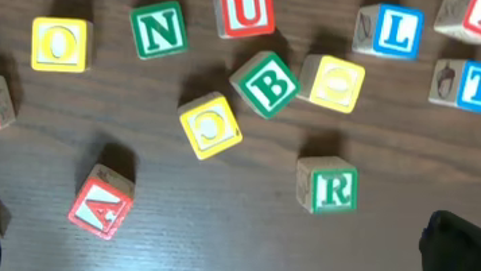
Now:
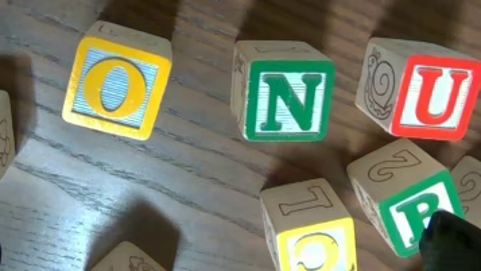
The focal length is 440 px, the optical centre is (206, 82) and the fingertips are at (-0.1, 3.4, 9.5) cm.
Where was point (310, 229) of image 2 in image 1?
[201, 109]
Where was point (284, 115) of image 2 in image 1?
[159, 38]
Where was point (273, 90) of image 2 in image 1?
[148, 25]
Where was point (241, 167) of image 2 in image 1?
[159, 96]
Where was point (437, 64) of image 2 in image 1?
out of view
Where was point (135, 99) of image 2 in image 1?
[71, 48]
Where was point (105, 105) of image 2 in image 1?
[55, 55]
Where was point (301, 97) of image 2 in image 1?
[165, 26]
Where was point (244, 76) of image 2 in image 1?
[131, 23]
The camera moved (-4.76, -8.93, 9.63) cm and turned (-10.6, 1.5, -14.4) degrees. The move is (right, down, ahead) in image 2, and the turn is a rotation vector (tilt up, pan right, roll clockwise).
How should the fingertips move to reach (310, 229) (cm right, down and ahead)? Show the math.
Match in image 1: (201, 109)
Lens distortion: small
Without the rotation = (201, 109) rotated by (10.6, -1.5, 14.4) degrees = (193, 25)
Shift in y = 25 − 229 = -204 px
Pixels from centre = 25 − 82 = -57 px
Depth = (focal length × move down − pixels from centre × move ahead) / shift = (440 × (-8.93) − (-57) × 9.63) / (-204) = (-3929.2 − (-548.91)) / (-204) = -3380.29 / (-204) = 16.6 cm
Right of the camera = (x − centre x) × depth / focal length = (310 − 206) × 16.6 / 440 = 3.9 cm
Down from the camera = (y − centre y) × depth / focal length = (229 − 82) × 16.6 / 440 = 5.5 cm
From the fingertips = (right, down, depth) − fingertips = (3.9, 5.5, 16.6) − (-0.1, 3.4, 9.5) = (4.0, 2.1, 7.1) cm
Is that point where the fingertips would close? no
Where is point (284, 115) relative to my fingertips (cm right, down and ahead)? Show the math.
Match in image 1: (159, 38)
Lens distortion: small
Without the rotation = (159, 38) rotated by (10.6, -1.5, 14.4) degrees = (169, -59)
Shift in y = -59 − 115 = -174 px
Pixels from centre = -59 − 82 = -141 px
Depth = (focal length × move down − pixels from centre × move ahead) / shift = (440 × (-8.93) − (-141) × 9.63) / (-174) = (-3929.2 − (-1357.83)) / (-174) = -2571.37 / (-174) = 14.8 cm
Right of the camera = (x − centre x) × depth / focal length = (284 − 206) × 14.8 / 440 = 2.6 cm
Down from the camera = (y − centre y) × depth / focal length = (115 − 82) × 14.8 / 440 = 1.1 cm
From the fingertips = (right, down, depth) − fingertips = (2.6, 1.1, 14.8) − (-0.1, 3.4, 9.5) = (2.7, -2.3, 5.3) cm
Is that point where the fingertips would close? no
